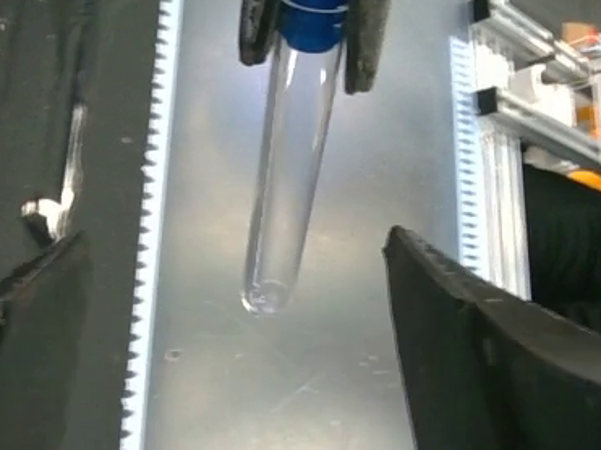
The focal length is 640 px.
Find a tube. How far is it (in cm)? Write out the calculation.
Position in the image: (306, 57)
Endpoints: (267, 126), (326, 134)
Span in the image = √((326 - 267)² + (134 - 126)²) = 60 px
True span ≈ 1.1 cm
Distance = focal length · true span / span in the image = 640 · 1.1 / 60 = 11.7 cm
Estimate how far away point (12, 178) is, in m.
0.354
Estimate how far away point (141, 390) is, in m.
0.378
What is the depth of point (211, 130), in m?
0.451
